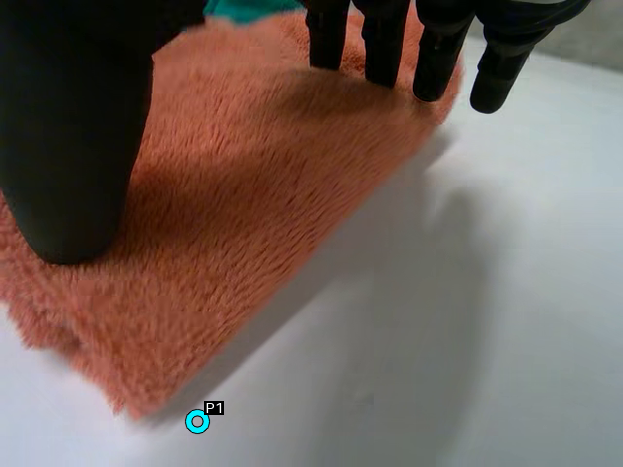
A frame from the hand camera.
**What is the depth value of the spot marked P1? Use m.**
About 0.125 m

